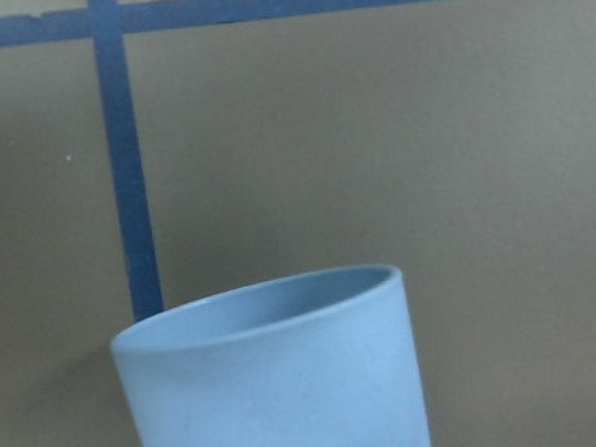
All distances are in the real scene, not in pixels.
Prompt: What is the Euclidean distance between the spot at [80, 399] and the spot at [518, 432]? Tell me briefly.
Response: About 0.150 m, straight-line.

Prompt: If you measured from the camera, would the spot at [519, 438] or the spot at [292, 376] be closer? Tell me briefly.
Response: The spot at [292, 376] is nearer the lens.

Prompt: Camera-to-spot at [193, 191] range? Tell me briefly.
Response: The spot at [193, 191] sits about 0.214 m away.

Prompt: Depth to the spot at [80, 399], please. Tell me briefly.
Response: About 0.203 m.

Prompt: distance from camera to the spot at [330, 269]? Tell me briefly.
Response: I'd estimate 0.209 m.

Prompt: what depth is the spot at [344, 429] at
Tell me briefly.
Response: It's about 0.158 m away.

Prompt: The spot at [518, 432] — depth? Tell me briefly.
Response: It's about 0.222 m away.

